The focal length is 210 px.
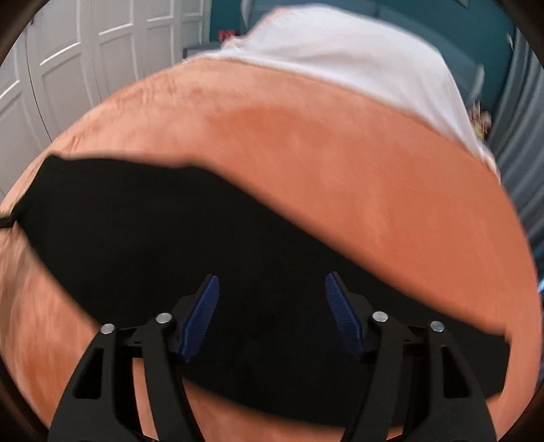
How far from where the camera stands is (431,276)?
208 millimetres

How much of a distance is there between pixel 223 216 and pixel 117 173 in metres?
0.16

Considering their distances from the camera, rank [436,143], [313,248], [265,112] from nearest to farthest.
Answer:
[313,248]
[265,112]
[436,143]

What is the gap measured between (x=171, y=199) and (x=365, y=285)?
0.713ft

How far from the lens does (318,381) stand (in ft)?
0.42

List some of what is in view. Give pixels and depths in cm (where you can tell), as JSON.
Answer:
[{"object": "white sheet", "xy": [357, 57], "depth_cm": 57.7}, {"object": "teal wall", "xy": [458, 27]}, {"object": "blanket", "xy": [374, 187], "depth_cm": 29.2}, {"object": "pants", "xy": [169, 231], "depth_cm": 18.6}]

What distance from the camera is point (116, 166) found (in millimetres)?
221

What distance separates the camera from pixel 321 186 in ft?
0.90

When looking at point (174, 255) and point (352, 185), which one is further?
point (352, 185)

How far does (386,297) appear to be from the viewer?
6.99 inches

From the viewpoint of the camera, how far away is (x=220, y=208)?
0.21 meters

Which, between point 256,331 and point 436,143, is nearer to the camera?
point 256,331

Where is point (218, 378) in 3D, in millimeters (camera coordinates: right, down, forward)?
(-40, 116, 122)

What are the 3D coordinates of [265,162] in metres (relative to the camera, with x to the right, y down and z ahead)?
(-0.010, -0.085, 0.290)

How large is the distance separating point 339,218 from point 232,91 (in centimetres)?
43.2

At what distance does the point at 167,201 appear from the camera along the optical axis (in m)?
0.21

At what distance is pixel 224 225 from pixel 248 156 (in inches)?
5.34

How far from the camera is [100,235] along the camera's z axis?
0.17 metres
